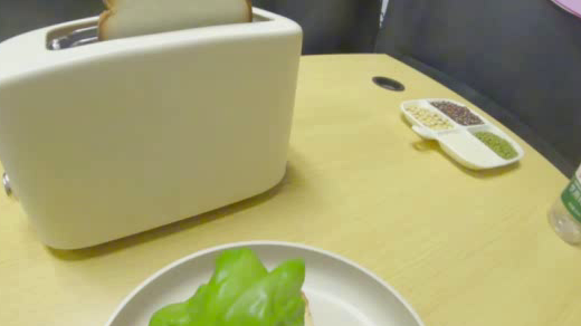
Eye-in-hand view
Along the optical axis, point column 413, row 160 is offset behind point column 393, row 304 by 19.2 cm.
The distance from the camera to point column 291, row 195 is 32.1 cm.
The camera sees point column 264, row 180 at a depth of 29.2 cm.
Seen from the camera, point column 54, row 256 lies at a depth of 23.0 cm.
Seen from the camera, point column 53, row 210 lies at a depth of 20.1 cm.
